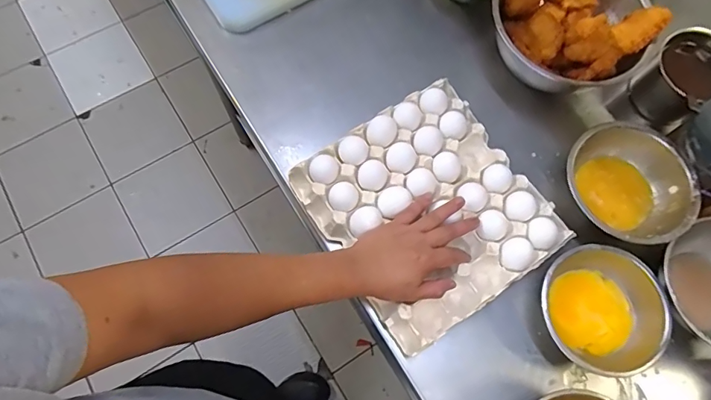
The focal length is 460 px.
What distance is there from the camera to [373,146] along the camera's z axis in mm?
637

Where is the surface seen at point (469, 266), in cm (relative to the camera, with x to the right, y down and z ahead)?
(15.1, 8.8, 60.3)

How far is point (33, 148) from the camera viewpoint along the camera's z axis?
5.635ft

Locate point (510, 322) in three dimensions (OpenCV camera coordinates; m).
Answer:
(0.205, 0.162, 0.605)

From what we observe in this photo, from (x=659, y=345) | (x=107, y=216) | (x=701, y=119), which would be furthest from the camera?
(x=107, y=216)

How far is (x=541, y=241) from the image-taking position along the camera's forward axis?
0.604 m

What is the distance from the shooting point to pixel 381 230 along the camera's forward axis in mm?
580

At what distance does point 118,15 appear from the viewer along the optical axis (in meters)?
1.892

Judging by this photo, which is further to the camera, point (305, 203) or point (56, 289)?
point (305, 203)

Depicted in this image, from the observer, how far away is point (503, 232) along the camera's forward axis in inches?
24.04

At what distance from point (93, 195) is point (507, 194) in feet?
4.934

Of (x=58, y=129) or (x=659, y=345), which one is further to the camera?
(x=58, y=129)

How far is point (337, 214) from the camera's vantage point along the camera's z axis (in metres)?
0.600

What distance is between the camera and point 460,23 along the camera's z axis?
788 millimetres

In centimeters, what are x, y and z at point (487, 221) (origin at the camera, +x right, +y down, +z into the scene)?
(17.8, 2.9, 61.4)

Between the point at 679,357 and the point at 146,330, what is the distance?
0.668m

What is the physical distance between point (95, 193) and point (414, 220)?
1442 millimetres

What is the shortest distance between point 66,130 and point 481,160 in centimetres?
166.4

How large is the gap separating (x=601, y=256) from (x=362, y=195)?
32.0cm

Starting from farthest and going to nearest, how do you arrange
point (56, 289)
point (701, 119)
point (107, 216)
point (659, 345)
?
point (107, 216)
point (701, 119)
point (659, 345)
point (56, 289)

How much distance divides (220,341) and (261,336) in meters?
0.124

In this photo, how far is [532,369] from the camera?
593mm

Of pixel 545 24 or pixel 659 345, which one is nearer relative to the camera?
pixel 659 345
